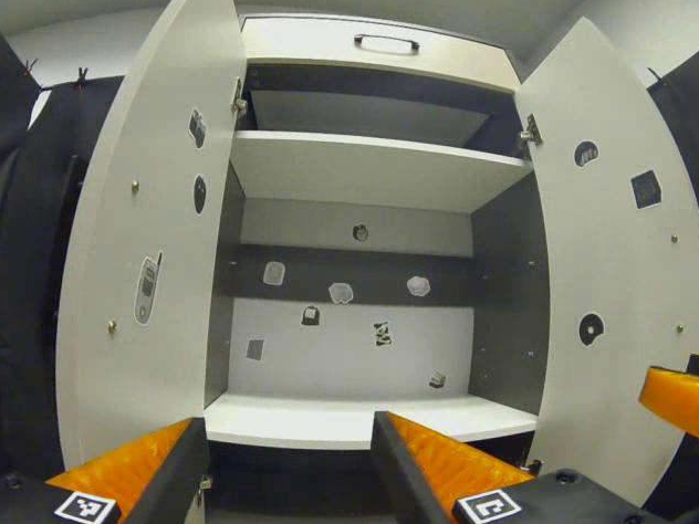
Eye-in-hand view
Camera distance of the point at 369,284? Give it in mm. Use a full sentence. -> The distance between the camera and the point at 369,284 comes out to 698 millimeters.
Say the depth of the point at 201,321. Give it in mm. Use a full sentence. -> The camera depth at the point at 201,321 is 387 millimeters.
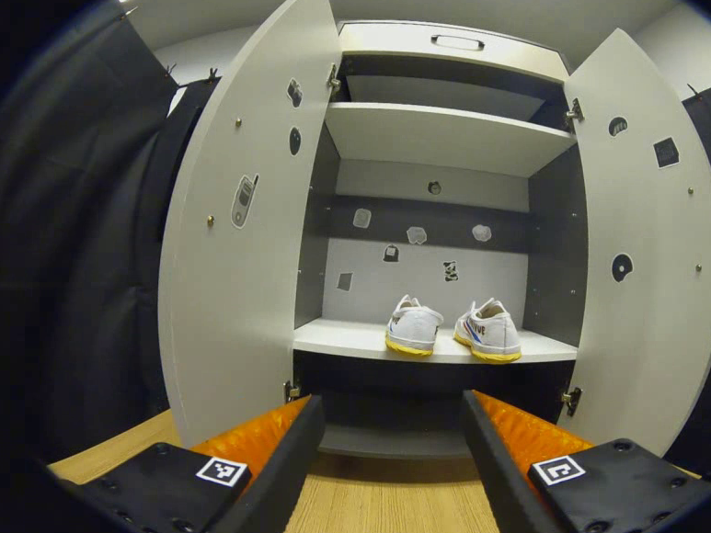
Camera distance of the point at 309,403? Give it in mm. Use a full sentence. -> The distance between the camera and the point at 309,403 comes out to 142 millimeters.
Say the depth of the point at 328,283. Give it in mm. Use a full sentence. -> The camera depth at the point at 328,283 is 700 millimeters.
